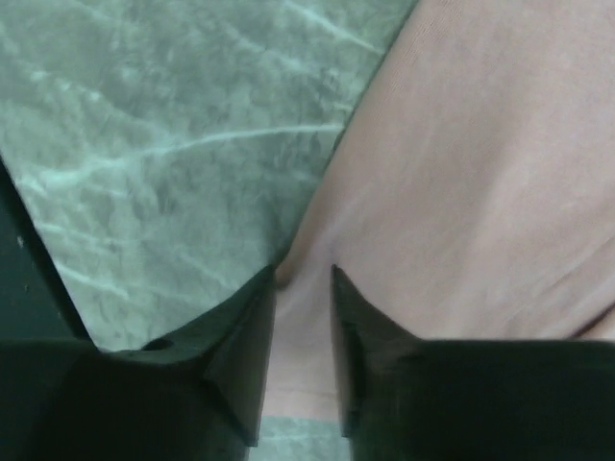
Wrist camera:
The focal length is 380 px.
[request] How far away from the viewer does the pink cloth near column 480, row 173 sit, in centimeters? Round it.
[reply] The pink cloth near column 480, row 173 is at a depth of 14 cm.
[request] Distance from camera to the point at column 302, row 418: does it exceed 10 cm? Reply YES or NO.
[reply] YES.
[request] Can you tell me whether the point at column 355, row 104 or the point at column 98, row 371 is closer to the camera?
[reply] Of the two, the point at column 355, row 104 and the point at column 98, row 371, the one nearest the camera is the point at column 98, row 371.
[request] How far does the point at column 85, row 118 lie from the point of view of this shot, in centimeters? Round it.
[reply] The z-distance from the camera to the point at column 85, row 118 is 13 cm.
[request] Give me the depth of the point at column 361, row 247. Report lengths in centimeters. Round it.
[reply] The distance from the camera to the point at column 361, row 247 is 16 cm.
[request] For this image, determine the depth of the point at column 552, row 208. Report lengths in centimeters. Round it.
[reply] The distance from the camera to the point at column 552, row 208 comes out to 15 cm.
